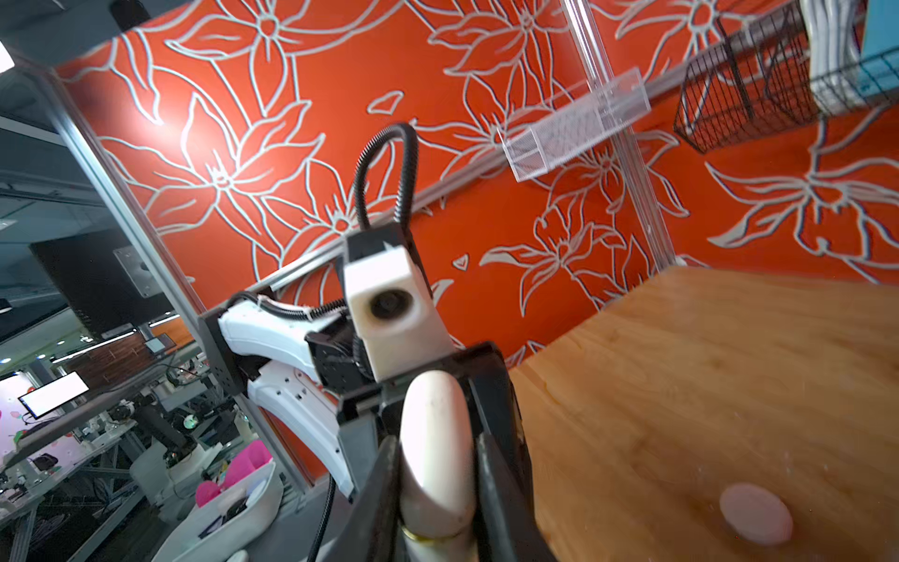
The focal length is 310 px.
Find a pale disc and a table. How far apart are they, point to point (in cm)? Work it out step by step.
Pale disc: at (754, 513), depth ≈ 30.6 cm
Table: at (704, 365), depth ≈ 49.1 cm
Gap in the image plane ≈ 13.7 cm
Depth gap = 49.1 − 30.6 = 18.5 cm
Distance = √(gap in the image plane² + depth gap²) = √(13.7² + 18.5²) = 23.0 cm
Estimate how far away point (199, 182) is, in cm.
63.2
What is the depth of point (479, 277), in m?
0.761
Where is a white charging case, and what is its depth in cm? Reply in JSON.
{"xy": [438, 413], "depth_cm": 8.4}
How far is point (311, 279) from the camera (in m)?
0.673
